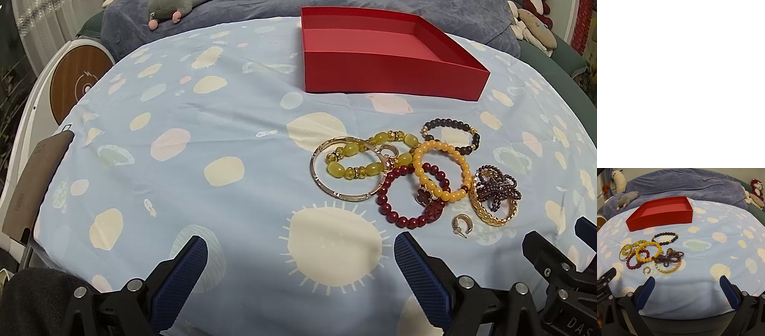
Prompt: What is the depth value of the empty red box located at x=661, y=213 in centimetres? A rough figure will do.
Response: about 22 centimetres

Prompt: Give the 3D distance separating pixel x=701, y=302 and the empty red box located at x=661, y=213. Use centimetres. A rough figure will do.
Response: about 25 centimetres

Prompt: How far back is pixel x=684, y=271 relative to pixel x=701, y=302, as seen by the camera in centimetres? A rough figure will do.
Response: about 4 centimetres

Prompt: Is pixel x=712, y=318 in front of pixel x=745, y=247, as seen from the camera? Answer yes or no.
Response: yes

